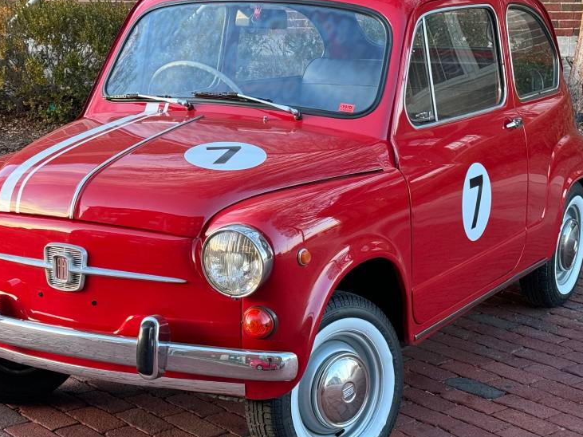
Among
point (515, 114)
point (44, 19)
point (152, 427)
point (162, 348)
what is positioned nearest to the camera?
point (162, 348)

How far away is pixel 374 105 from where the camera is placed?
13.6ft

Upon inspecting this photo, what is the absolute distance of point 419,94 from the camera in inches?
170

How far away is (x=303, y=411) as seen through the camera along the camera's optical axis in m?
3.66

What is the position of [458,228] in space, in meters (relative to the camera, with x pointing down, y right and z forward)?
(0.04, 0.69, 4.40)

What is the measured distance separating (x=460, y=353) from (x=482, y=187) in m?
0.89

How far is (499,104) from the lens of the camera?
15.9ft

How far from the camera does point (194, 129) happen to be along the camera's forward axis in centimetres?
416

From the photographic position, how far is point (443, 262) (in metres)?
4.30

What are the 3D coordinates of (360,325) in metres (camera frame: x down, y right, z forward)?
(0.38, 0.24, 3.75)

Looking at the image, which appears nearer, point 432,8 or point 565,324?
point 432,8

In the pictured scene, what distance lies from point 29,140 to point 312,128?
4673mm

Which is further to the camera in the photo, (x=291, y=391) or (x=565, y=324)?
(x=565, y=324)

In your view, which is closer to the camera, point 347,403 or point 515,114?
point 347,403

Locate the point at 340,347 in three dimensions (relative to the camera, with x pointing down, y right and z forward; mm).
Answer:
(452, 170, 3736)

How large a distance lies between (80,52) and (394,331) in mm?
5076

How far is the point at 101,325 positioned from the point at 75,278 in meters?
0.18

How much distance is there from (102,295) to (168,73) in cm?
134

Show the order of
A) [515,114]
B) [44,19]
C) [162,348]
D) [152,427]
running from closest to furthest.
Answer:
[162,348] < [152,427] < [515,114] < [44,19]

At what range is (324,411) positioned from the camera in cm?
372

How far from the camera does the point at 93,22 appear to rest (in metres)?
8.25

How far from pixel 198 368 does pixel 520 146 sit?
2.18 metres

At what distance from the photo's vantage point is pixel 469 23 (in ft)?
15.5
